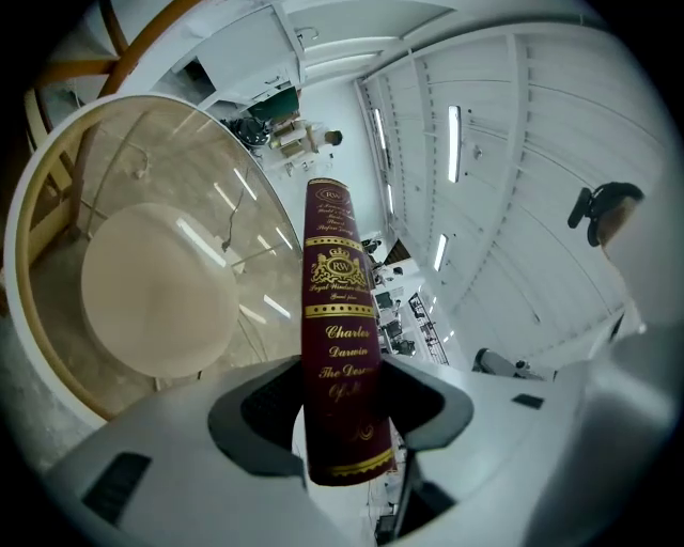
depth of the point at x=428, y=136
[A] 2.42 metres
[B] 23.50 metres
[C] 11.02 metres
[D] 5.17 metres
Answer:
[A]
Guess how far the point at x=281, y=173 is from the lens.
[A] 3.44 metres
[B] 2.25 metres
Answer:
[B]
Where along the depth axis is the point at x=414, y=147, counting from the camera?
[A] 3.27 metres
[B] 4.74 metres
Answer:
[A]
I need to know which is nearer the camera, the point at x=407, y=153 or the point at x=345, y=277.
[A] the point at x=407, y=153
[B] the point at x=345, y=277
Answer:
[B]
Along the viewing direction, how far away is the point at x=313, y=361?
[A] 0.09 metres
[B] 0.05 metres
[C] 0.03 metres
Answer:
[A]
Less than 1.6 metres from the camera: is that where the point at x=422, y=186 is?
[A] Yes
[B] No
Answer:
[B]
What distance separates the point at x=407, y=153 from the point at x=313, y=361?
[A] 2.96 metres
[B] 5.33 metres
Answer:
[B]
